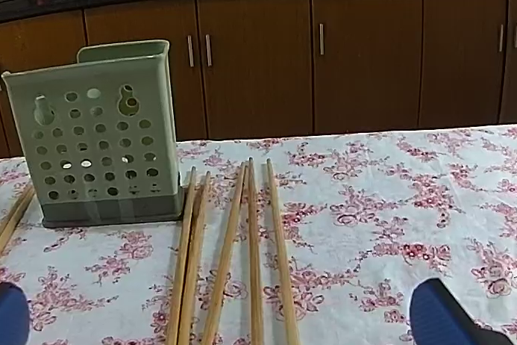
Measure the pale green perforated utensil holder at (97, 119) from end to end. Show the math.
True size ~ 15.2 cm
Endpoints: (84, 48), (101, 223)
Size in pixels = sqrt((101 - 84)**2 + (223 - 48)**2) = 176 px
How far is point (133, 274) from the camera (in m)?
0.317
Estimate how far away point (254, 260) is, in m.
0.319
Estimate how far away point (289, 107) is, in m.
1.557
